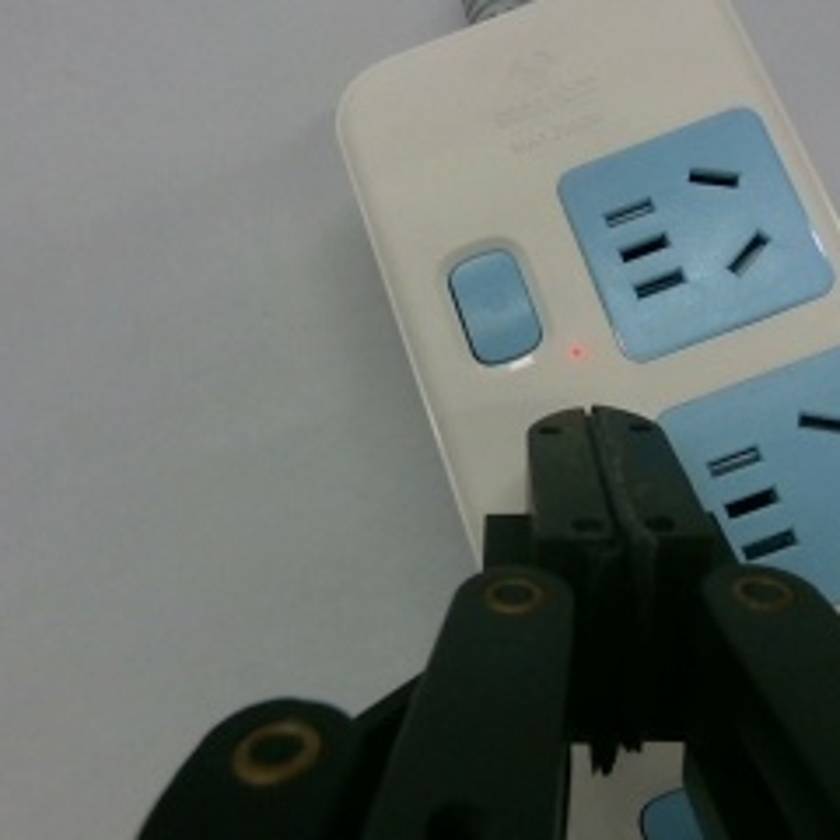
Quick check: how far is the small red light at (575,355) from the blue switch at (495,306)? Close to 15 millimeters.
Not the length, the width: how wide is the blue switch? I'd put it at 12 millimeters.
